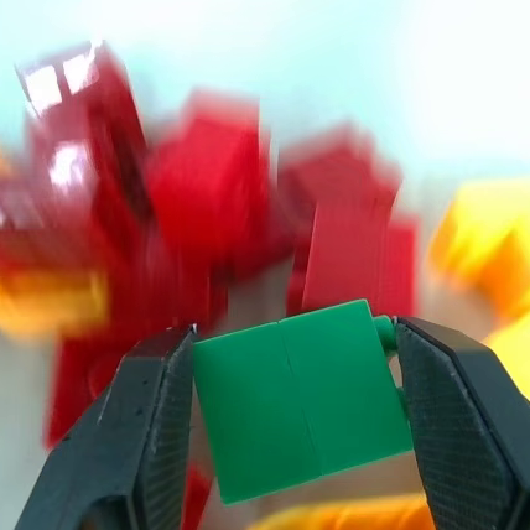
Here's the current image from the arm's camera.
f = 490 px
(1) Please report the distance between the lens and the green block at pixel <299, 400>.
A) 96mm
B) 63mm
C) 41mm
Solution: A
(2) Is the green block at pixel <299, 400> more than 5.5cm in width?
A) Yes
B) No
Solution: B
